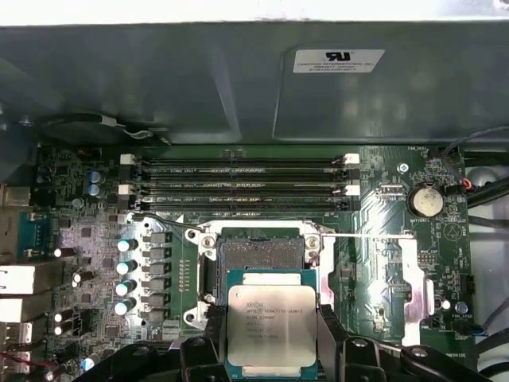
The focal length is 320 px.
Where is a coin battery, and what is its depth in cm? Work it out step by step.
Position in the image: (423, 201)
Edges: (412, 189), (437, 213)
Size in pixels = sqrt((437 - 412)**2 + (213 - 189)**2) = 35 px
Physical size ~ 2.3 cm
Depth = focal length * physical size / size in pixels = 320 * 2.3 / 35 = 21.0 cm
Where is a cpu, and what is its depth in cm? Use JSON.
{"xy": [270, 325], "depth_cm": 15.1}
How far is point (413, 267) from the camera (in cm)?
16.4
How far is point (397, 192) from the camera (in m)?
0.217
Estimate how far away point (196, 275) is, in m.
0.215
